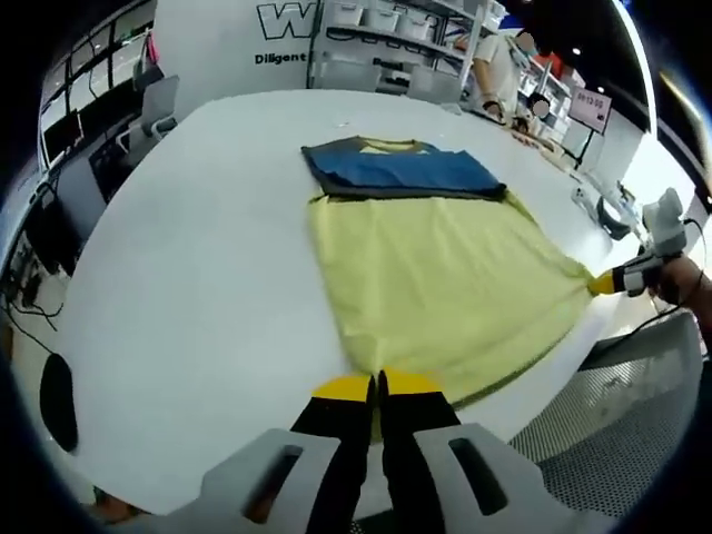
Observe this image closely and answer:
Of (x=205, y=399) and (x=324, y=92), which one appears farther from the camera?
(x=324, y=92)

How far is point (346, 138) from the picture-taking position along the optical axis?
1.255ft

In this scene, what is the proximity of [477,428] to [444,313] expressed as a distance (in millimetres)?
129

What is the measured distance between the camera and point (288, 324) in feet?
0.523

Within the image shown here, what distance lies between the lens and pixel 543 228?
0.320 m

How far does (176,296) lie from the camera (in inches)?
6.02

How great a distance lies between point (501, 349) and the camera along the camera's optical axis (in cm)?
15.8

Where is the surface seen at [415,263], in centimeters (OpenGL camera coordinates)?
(4.9, 0.3, -21.4)

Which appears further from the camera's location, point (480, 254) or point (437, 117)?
point (437, 117)

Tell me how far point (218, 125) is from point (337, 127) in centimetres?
30.7

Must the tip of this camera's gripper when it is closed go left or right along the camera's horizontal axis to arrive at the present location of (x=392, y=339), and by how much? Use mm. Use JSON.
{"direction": "right", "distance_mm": 24}

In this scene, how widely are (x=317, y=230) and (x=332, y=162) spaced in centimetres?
13.8

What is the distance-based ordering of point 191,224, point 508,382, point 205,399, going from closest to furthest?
point 205,399 < point 508,382 < point 191,224

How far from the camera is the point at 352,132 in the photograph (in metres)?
0.422

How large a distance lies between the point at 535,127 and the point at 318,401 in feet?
8.591

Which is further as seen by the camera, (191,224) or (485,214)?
(485,214)

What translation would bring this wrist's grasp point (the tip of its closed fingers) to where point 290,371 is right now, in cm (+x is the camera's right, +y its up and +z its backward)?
(-4.4, -1.8, -1.4)

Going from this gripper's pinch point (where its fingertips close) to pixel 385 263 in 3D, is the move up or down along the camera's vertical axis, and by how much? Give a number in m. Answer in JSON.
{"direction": "up", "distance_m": 0.053}

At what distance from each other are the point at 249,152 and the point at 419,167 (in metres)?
0.276

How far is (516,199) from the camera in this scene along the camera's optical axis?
33.7cm

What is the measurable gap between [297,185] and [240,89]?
2516 mm

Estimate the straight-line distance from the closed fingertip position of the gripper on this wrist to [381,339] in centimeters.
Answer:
3.8

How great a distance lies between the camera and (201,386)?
116 mm

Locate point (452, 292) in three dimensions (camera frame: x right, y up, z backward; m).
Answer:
(0.080, -0.023, -0.197)

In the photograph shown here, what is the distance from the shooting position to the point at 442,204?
28.8 cm

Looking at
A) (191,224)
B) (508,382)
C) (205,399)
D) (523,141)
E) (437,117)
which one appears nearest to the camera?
(205,399)

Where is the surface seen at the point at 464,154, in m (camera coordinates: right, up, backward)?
(0.210, 0.229, -0.411)
